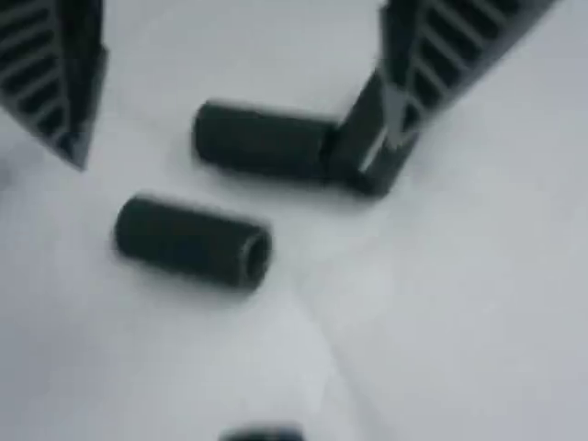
Q: Report the point-to-point distance between point (221, 141) and the sleeve at (262, 138).
(A) 2 cm
(B) 4 cm
(C) 8 cm
(D) 17 cm
A: (A) 2 cm
Q: Please tell me the depth of the sleeve at (262, 138) as seen from the camera.
(A) 17 cm
(B) 34 cm
(C) 24 cm
A: (A) 17 cm
Q: Checking: how far is point (221, 141) from my camera right now?
(A) 18 cm
(B) 29 cm
A: (A) 18 cm
